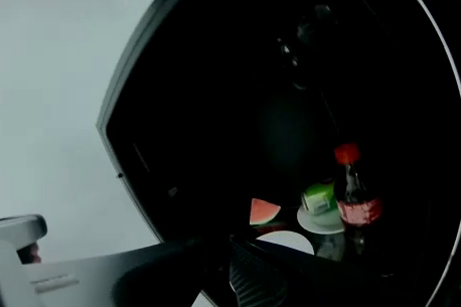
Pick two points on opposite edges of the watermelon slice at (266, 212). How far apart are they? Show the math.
Actual size ≈ 7.0 cm
Endpoints: (250, 212), (278, 212)
Size in pixels = 278 - 250 = 28 px
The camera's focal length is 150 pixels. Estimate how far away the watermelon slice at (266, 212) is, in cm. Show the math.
Depth = focal length * actual size / size in pixels = 150 * 7.0 / 28 = 37.5 cm
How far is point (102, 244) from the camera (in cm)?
35.2
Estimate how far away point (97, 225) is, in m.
0.360
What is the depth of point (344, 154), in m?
0.139
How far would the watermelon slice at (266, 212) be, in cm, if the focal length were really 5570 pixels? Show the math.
Depth = focal length * actual size / size in pixels = 5570 * 7.0 / 28 = 1392.5 cm
